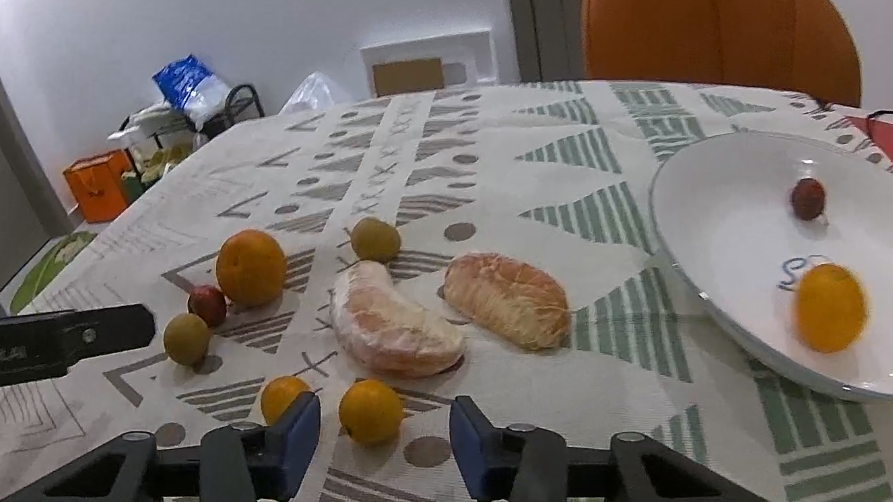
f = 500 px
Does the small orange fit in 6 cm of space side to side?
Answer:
Yep
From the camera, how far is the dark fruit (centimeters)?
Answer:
About 21.2 cm.
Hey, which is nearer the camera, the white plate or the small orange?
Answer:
The small orange is the nearer one.
